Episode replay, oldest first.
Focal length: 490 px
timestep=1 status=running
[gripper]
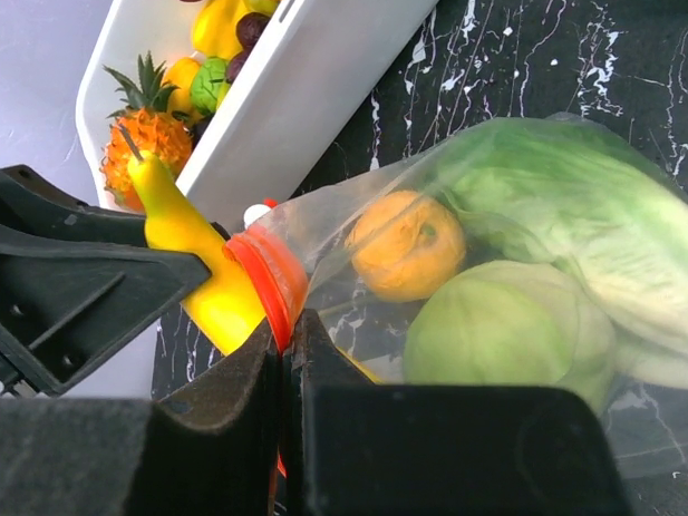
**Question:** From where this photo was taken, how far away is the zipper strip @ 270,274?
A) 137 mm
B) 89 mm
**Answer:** A) 137 mm

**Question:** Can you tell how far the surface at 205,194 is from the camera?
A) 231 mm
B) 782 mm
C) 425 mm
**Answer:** C) 425 mm

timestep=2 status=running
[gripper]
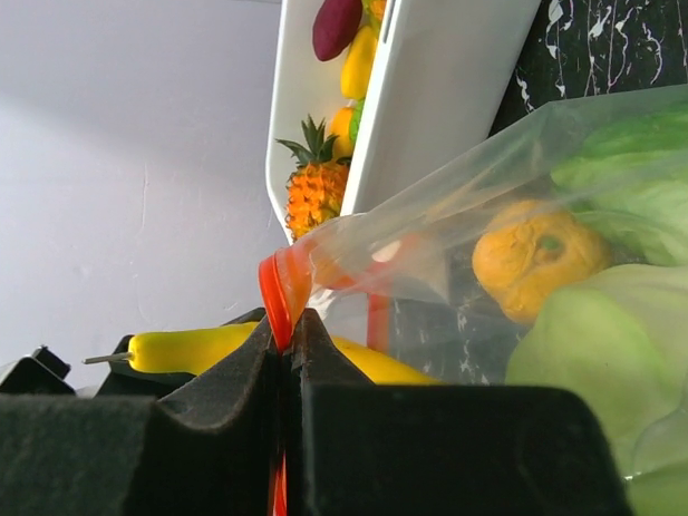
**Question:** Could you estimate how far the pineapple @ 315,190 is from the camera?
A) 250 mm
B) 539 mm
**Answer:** B) 539 mm

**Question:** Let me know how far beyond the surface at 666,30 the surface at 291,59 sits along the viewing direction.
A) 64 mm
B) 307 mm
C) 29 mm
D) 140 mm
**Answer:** B) 307 mm

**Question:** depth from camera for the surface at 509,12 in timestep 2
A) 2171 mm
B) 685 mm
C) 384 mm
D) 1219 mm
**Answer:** C) 384 mm

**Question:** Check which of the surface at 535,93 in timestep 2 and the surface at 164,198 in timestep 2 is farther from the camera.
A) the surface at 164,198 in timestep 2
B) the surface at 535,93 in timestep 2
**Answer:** A) the surface at 164,198 in timestep 2

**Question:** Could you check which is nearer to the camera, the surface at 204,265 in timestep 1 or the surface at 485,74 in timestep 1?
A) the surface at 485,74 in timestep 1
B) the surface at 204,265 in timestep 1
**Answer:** B) the surface at 204,265 in timestep 1

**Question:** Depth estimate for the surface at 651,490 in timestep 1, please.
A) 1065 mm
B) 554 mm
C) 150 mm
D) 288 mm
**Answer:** D) 288 mm

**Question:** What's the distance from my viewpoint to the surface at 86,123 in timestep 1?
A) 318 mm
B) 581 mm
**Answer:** B) 581 mm

